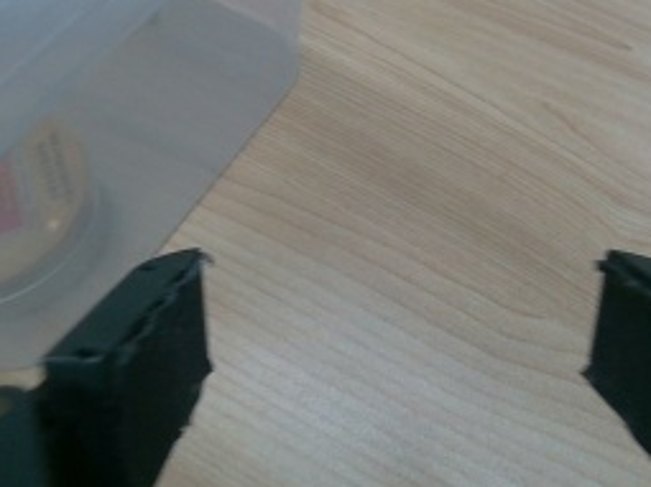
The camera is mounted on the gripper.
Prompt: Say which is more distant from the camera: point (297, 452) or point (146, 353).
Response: Point (297, 452).

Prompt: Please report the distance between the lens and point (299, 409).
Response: Maybe 17.6 centimetres.

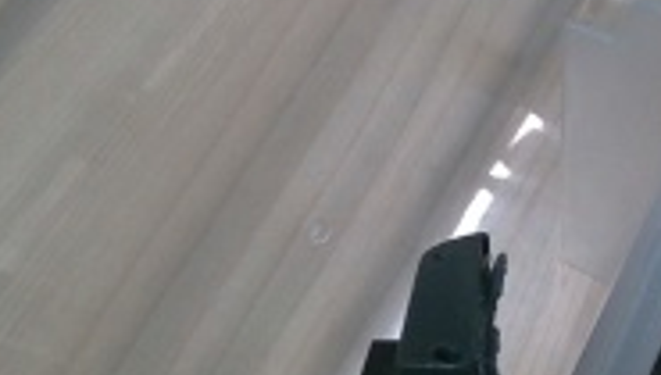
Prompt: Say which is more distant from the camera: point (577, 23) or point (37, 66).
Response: Point (37, 66).

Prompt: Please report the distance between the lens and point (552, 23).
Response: Maybe 19.0 centimetres.

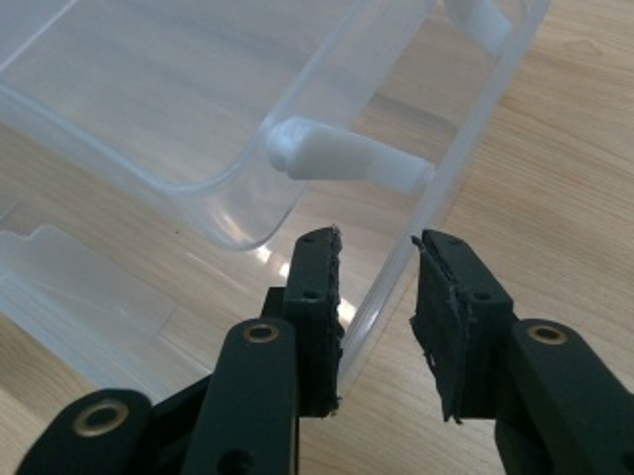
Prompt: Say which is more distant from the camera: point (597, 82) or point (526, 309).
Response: Point (597, 82).

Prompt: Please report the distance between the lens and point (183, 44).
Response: Maybe 28.5 centimetres.

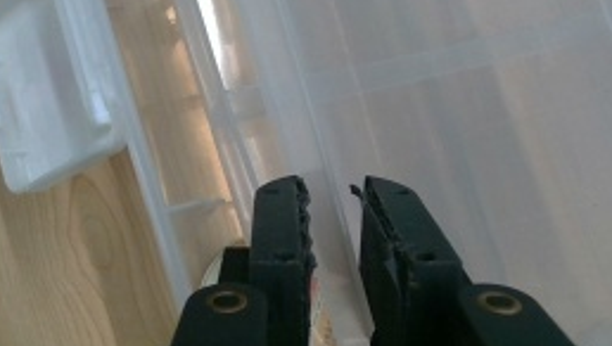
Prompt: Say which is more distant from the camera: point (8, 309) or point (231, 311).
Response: Point (8, 309).

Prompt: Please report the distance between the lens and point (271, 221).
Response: Maybe 9.3 centimetres.

